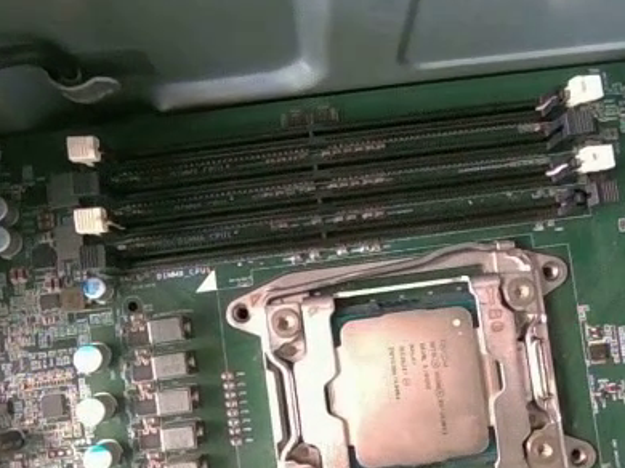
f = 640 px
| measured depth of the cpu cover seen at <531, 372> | 18 cm. |
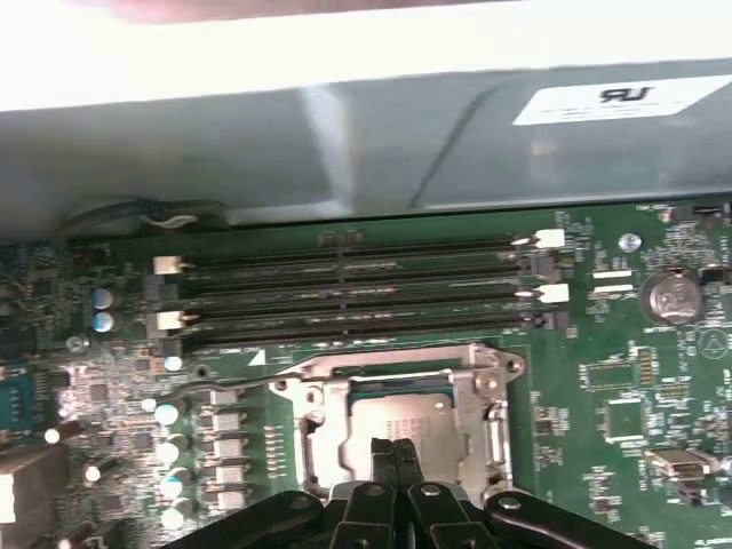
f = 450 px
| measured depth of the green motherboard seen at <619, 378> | 18 cm. |
